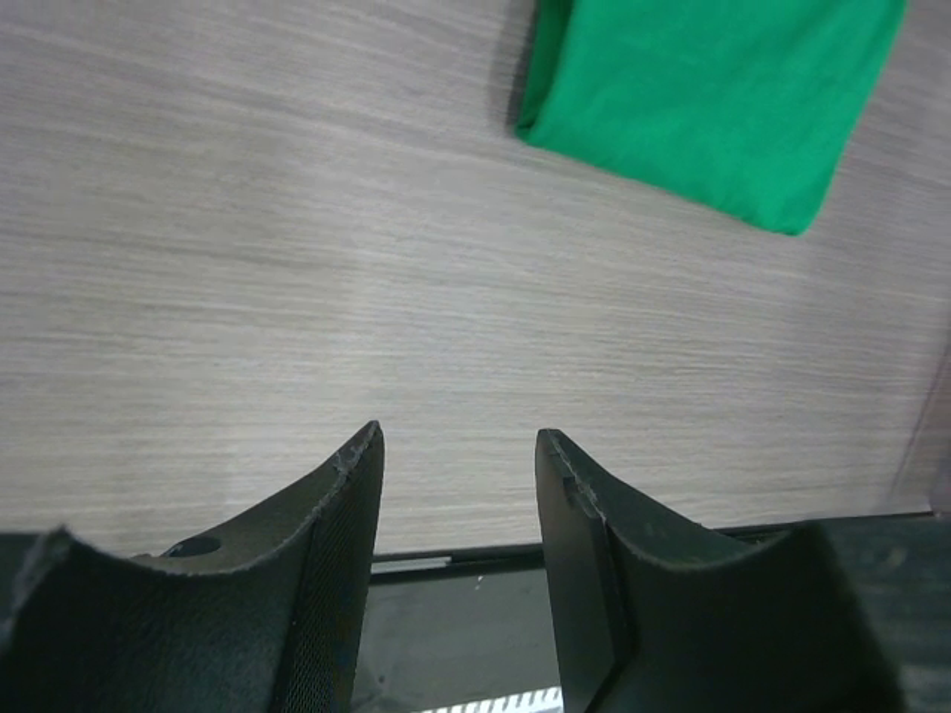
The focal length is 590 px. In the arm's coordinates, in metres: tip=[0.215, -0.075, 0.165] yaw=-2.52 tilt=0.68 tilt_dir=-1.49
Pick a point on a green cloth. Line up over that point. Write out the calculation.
Green cloth: at (721, 103)
Where the gripper would land: (346, 308)
Offset right in the picture ~ 0.199 m
Offset up in the picture ~ 0.099 m
Picture right, in the arm's axes = (cos(yaw), sin(yaw)) = (cos(-2.52), sin(-2.52)) = (-0.813, -0.582)
Picture up, in the arm's axes = (-sin(yaw), cos(yaw)) = (0.582, -0.813)
Move = offset right * picture right + offset up * picture up = 0.199 * (-0.813, -0.582) + 0.099 * (0.582, -0.813) = (-0.104, -0.196) m
Goal = tip + move = (0.215, -0.075) + (-0.104, -0.196) = (0.111, -0.271) m
Distance to move = sqrt((-0.104)**2 + (-0.196)**2) = 0.222 m
Already lined up (within 0.02 m)? 0.222 >= 0.02, so no
